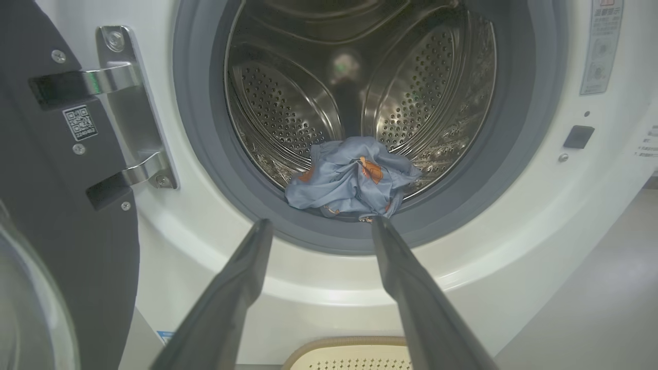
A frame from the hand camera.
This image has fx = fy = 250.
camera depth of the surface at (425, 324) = 6 cm
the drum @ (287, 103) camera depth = 57 cm
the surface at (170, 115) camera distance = 22 cm
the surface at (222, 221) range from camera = 28 cm
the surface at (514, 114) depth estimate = 23 cm
